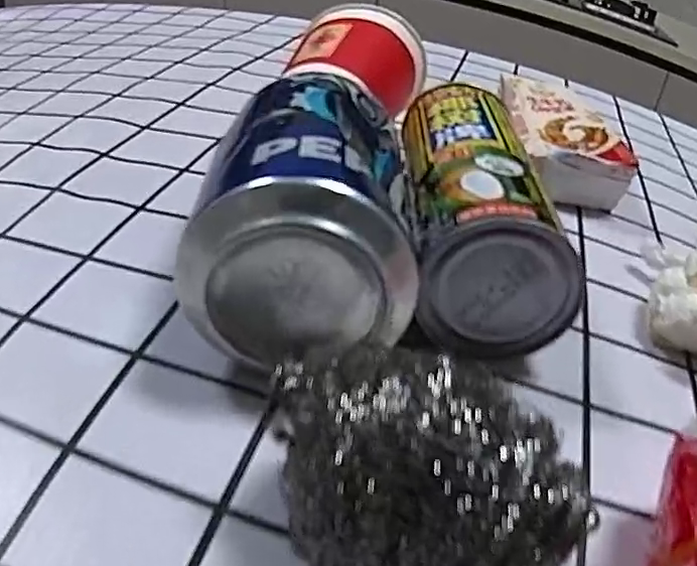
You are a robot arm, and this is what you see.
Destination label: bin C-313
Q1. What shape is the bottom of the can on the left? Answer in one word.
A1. Round

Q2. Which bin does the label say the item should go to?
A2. The item should go to bin C-313.

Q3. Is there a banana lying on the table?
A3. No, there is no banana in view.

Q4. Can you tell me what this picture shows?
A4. Two drink cans lie on a white surface with a black grid pattern, with a shiny metal scourer in front of them and a red container and a small white box behind.

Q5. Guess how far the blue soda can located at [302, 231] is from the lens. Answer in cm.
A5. 14.6

